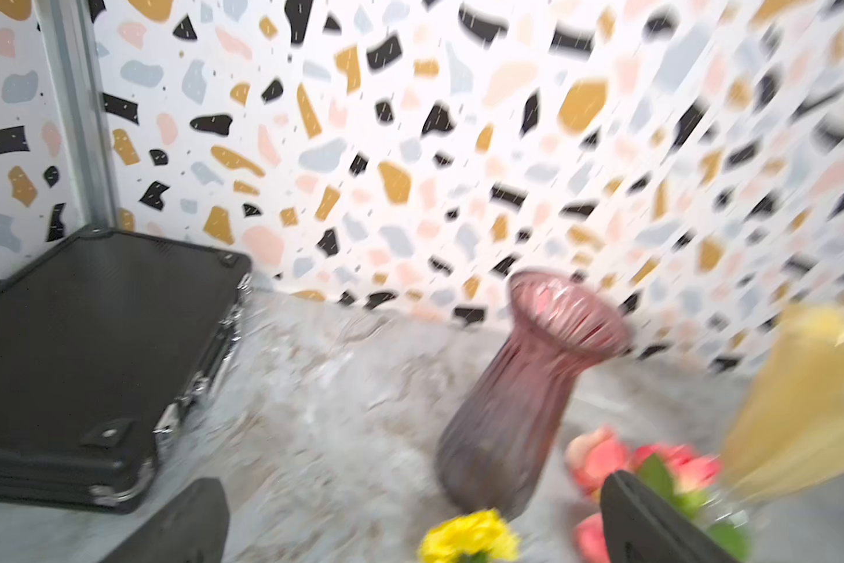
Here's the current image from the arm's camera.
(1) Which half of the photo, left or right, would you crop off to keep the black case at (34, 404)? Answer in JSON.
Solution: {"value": "right"}
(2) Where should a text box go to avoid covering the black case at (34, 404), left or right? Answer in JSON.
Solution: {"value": "right"}
